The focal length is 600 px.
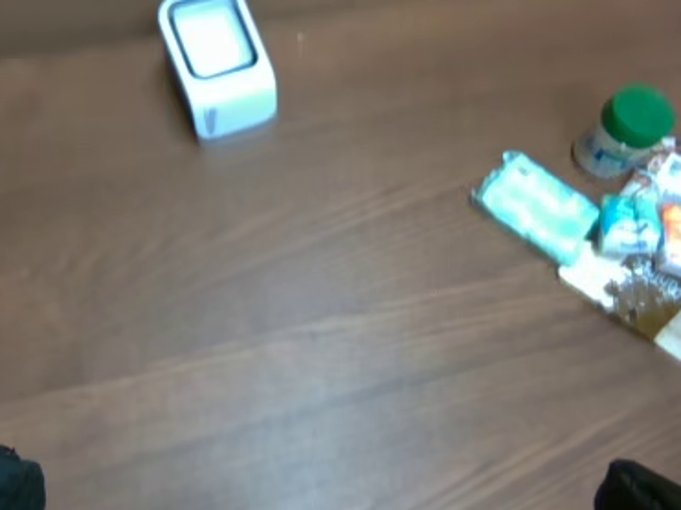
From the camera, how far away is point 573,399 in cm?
56.0

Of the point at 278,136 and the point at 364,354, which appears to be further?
the point at 278,136

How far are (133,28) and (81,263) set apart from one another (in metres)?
0.289

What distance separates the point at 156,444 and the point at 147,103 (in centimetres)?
35.3

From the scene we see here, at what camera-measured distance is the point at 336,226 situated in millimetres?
599

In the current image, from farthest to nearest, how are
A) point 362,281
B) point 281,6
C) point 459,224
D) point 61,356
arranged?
point 281,6 → point 459,224 → point 362,281 → point 61,356

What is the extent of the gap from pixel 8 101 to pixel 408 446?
0.526m

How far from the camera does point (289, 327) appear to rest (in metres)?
0.547

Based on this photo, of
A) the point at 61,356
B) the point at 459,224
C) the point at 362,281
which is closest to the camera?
the point at 61,356

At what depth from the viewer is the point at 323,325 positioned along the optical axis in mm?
553

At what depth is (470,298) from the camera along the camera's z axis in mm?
588

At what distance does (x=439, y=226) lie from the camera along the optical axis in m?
0.617

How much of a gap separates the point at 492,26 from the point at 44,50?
0.525 metres

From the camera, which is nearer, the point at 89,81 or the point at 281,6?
the point at 89,81

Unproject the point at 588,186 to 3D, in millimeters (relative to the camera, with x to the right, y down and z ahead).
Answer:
(271, -75, 668)

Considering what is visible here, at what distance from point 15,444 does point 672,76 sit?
82.9 cm

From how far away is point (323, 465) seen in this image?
50.1 centimetres

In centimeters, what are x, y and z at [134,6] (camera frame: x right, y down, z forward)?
(-22.2, -26.8, 64.0)

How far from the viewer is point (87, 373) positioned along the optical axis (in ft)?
1.645

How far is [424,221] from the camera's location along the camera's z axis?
0.618m

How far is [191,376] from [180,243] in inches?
5.17

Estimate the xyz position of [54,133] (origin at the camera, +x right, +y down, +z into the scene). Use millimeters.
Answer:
(-292, -124, 597)
